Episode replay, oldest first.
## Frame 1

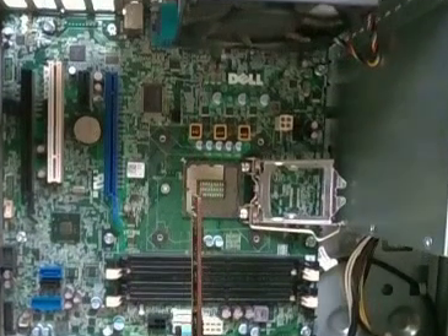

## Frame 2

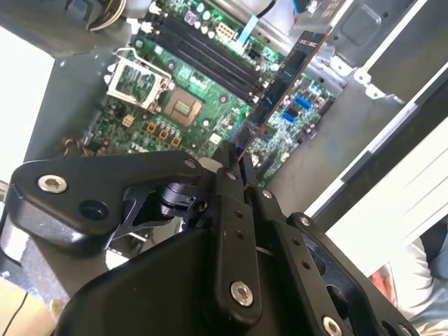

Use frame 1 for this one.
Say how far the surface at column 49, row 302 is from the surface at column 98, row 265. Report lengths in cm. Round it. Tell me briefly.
Around 5cm.

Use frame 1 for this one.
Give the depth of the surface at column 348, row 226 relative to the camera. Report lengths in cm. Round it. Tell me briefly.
That's 36cm.

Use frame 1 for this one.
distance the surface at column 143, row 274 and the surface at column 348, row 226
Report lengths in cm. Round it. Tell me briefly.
About 15cm.

